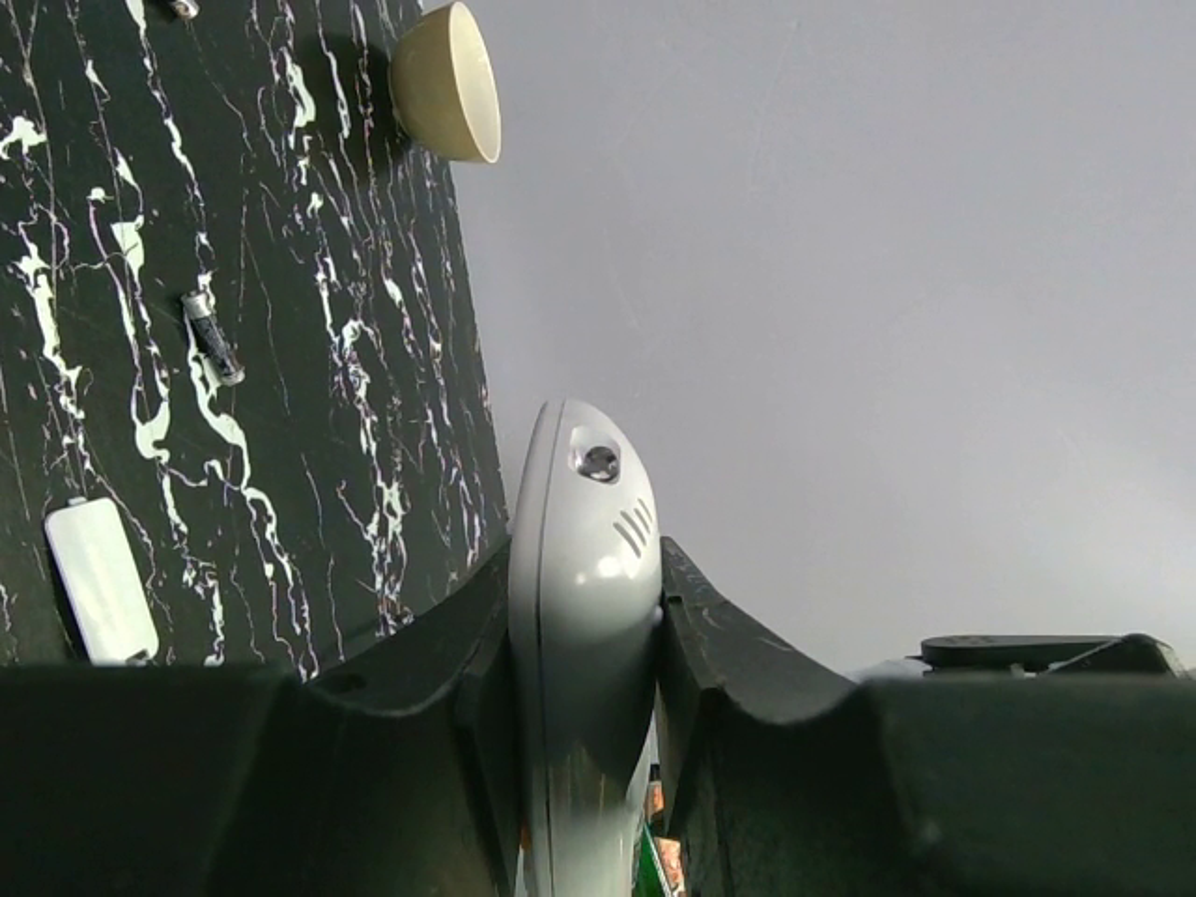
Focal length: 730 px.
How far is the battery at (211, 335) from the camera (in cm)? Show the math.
Real size ≈ 4.1 cm
Edge pixels: (193, 294), (232, 383)
Size in the image = √((232 − 193)² + (383 − 294)²) = 97 px
Distance = focal length × real size / size in the image = 730 × 4.1 / 97 = 30.9 cm
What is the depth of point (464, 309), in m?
0.676
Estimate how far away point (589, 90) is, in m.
0.705
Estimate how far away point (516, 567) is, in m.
0.099
